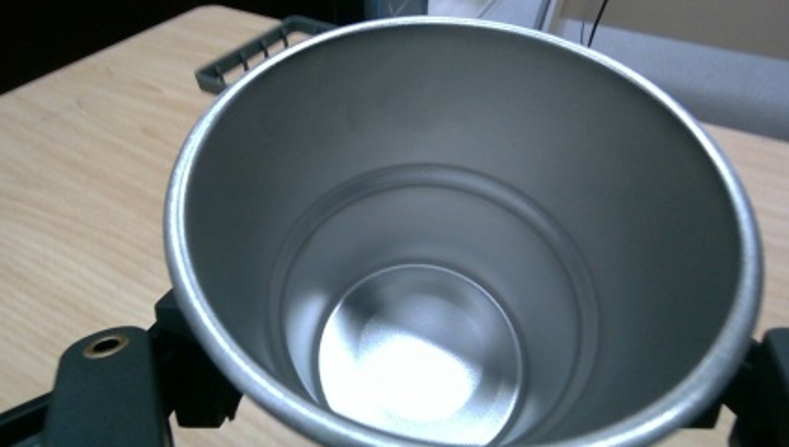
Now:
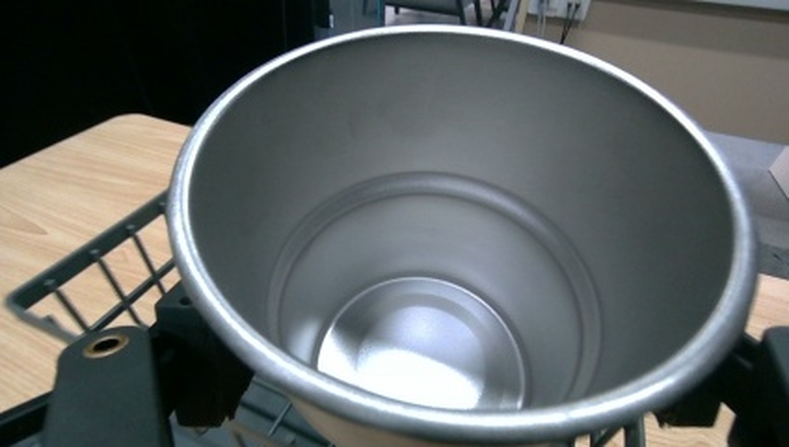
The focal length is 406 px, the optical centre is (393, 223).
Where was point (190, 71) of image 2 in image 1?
out of view
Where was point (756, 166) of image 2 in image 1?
out of view
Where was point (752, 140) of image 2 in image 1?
out of view
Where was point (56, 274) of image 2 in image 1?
[222, 63]
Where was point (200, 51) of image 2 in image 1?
out of view
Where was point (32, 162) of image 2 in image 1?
[138, 42]
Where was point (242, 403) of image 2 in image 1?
hidden
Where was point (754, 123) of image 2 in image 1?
out of view
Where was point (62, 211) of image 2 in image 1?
[171, 77]
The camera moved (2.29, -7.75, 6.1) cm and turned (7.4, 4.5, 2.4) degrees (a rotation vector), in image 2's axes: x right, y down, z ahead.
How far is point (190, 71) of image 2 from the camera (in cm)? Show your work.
Same point in image 1: out of view, so can't triangulate
Depth ≈ 112.3 cm
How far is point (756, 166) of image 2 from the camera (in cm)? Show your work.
Same point in image 1: out of view, so can't triangulate
Depth ≈ 177.5 cm
